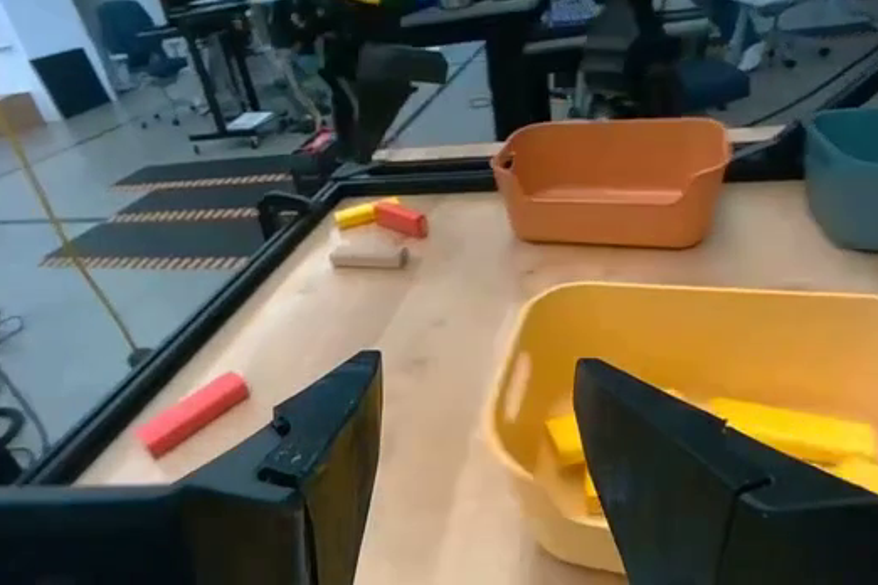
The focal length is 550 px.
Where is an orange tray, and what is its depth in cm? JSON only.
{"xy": [609, 182], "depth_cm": 59.6}
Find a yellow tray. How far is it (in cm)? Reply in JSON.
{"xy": [855, 357], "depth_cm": 28.4}
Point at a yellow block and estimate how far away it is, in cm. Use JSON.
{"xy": [818, 439], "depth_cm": 28.1}
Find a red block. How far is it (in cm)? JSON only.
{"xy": [200, 407], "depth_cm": 38.5}
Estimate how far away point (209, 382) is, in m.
0.43
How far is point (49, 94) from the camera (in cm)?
529.5
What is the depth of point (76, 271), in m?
2.75
